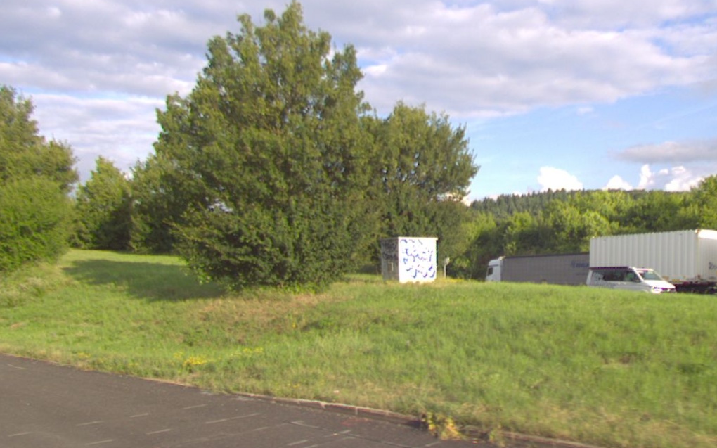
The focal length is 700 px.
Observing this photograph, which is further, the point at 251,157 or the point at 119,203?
the point at 119,203

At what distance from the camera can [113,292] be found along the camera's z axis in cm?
2508

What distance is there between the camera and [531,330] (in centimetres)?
1149

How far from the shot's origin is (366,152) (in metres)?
18.4

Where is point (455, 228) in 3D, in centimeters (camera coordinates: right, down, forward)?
(410, 20, 2912)

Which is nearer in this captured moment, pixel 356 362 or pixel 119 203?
pixel 356 362

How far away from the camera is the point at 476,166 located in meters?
29.5

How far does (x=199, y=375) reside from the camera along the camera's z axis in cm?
1099

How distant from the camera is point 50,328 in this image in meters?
22.0

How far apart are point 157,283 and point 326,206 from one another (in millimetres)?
10869

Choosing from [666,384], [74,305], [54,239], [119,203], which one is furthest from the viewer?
[119,203]

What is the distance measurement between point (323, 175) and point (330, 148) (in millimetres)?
1009

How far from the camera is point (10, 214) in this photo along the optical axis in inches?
1239

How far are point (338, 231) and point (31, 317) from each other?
40.8 ft

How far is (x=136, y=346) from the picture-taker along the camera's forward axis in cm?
1641

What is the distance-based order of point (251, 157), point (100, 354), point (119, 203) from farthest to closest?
point (119, 203)
point (251, 157)
point (100, 354)

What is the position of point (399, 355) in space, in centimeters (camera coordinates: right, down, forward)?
(63, 192, 1044)

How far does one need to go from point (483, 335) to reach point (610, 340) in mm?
2205

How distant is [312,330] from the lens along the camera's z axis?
15755 millimetres

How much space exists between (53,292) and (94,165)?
3396cm

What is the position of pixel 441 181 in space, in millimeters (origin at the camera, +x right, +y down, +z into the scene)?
(3529, -1709, 29244)

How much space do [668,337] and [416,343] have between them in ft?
13.0

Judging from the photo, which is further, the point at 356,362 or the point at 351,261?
the point at 351,261
